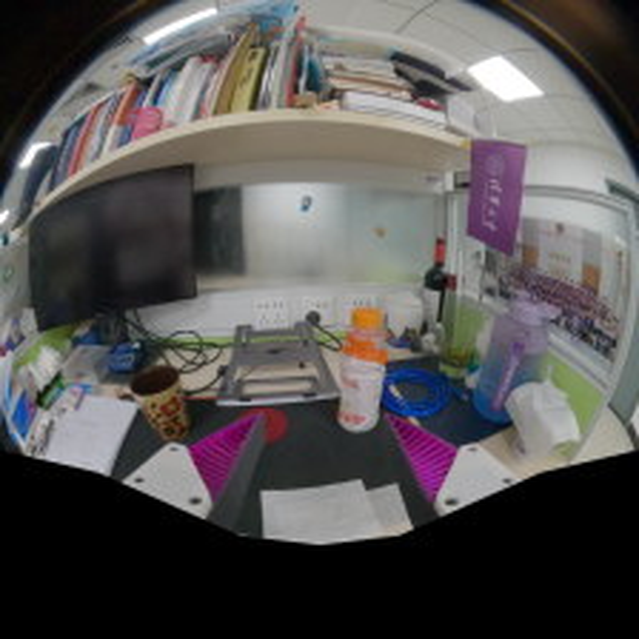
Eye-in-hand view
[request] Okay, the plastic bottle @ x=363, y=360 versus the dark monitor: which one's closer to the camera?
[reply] The plastic bottle
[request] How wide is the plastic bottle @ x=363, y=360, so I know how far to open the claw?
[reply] 0.055 metres
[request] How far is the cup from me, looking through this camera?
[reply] 0.329 metres
